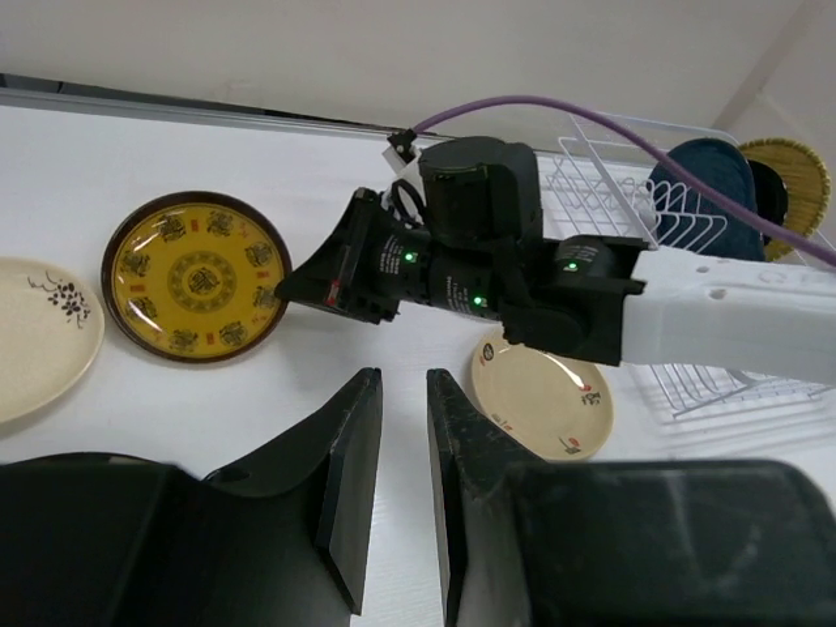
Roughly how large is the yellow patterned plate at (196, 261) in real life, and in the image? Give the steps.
True size ≈ 14.2 cm
Edge pixels: (196, 192), (196, 361)
Apparent size = 361 - 192 = 169 px
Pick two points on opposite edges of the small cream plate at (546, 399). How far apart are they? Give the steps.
True size ≈ 14.7 cm
Edge pixels: (471, 375), (612, 428)
Apparent size = √((612 - 471)² + (428 - 375)²) = 151 px
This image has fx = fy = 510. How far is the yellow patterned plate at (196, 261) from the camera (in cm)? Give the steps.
Distance from the camera = focal length × true size / apparent size = 510 × 14.2 / 169 = 42.9 cm
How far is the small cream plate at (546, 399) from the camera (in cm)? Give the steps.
Distance from the camera = focal length × true size / apparent size = 510 × 14.7 / 151 = 49.6 cm
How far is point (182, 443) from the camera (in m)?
0.372
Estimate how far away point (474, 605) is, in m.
0.060
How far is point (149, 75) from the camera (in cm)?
58.0
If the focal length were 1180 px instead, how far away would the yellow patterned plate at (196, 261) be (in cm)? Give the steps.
Distance from the camera = focal length × true size / apparent size = 1180 × 14.2 / 169 = 99.1 cm
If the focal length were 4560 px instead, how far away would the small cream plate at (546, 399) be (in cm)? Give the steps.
Distance from the camera = focal length × true size / apparent size = 4560 × 14.7 / 151 = 443.9 cm
